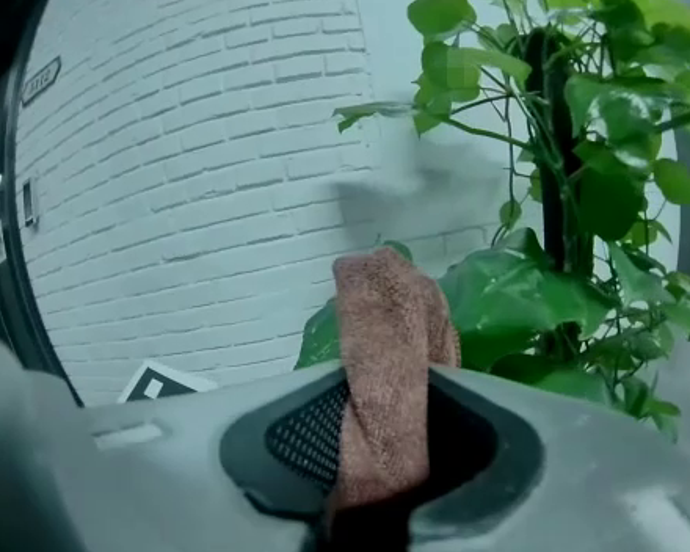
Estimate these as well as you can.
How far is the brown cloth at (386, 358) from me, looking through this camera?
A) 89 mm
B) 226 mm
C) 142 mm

A) 89 mm

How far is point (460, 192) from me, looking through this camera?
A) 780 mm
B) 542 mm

B) 542 mm

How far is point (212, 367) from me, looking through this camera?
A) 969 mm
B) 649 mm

B) 649 mm

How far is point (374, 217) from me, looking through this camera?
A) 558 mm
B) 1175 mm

A) 558 mm

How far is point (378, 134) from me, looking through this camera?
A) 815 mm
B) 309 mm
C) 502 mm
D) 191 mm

C) 502 mm

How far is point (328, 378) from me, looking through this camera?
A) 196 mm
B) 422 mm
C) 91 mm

C) 91 mm

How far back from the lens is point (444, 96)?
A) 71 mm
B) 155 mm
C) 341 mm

C) 341 mm

